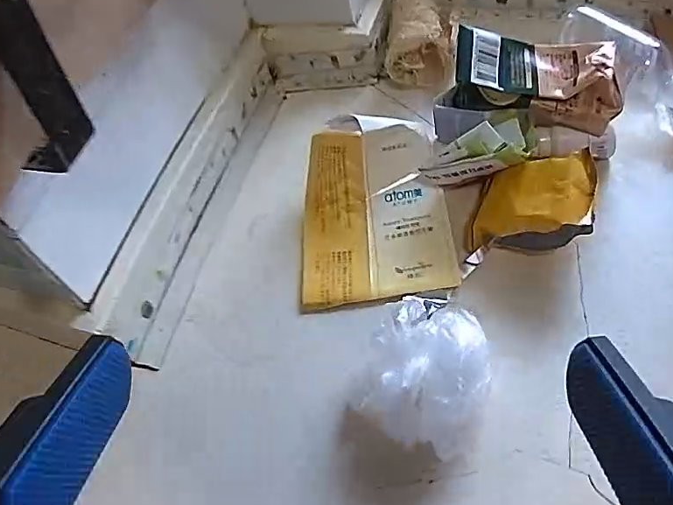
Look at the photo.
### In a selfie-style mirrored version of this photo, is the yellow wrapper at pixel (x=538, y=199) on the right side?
no

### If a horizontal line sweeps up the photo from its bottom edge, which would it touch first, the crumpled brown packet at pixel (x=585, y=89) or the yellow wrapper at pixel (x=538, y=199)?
the yellow wrapper

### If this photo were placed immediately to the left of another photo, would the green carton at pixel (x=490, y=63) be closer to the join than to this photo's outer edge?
yes

